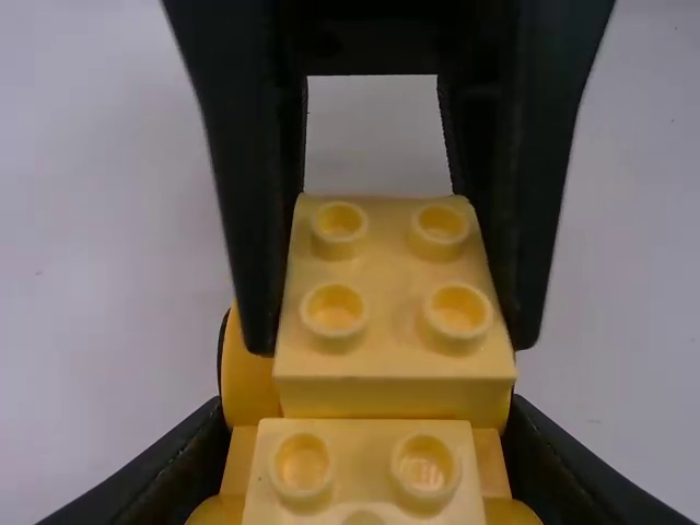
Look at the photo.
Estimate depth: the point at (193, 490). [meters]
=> 0.066
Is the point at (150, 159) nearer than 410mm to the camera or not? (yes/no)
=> Yes
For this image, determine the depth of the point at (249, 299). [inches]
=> 2.4
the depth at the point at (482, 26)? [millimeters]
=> 86
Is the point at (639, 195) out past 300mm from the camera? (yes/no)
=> No
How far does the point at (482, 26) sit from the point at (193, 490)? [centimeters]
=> 10.0
